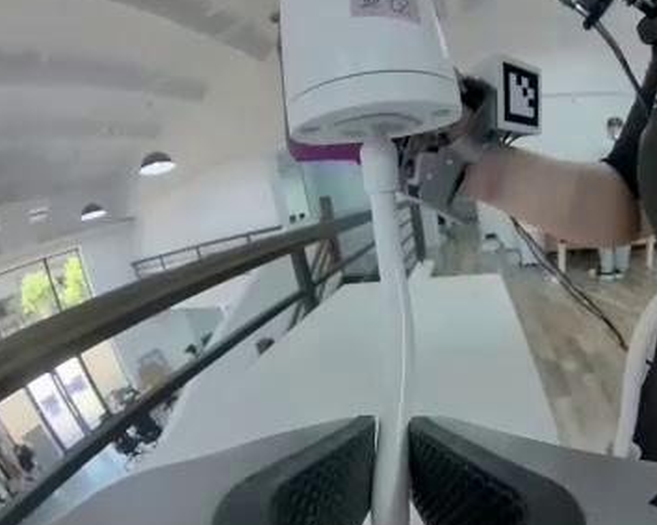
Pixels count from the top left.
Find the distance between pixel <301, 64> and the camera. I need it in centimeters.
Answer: 10.2 cm
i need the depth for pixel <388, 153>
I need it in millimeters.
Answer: 113 mm
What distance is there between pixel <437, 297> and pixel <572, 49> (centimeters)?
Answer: 435.8 cm
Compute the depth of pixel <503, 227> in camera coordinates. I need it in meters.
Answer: 4.592 m
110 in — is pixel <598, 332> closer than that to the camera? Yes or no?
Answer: yes
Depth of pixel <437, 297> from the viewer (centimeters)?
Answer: 81.7 cm
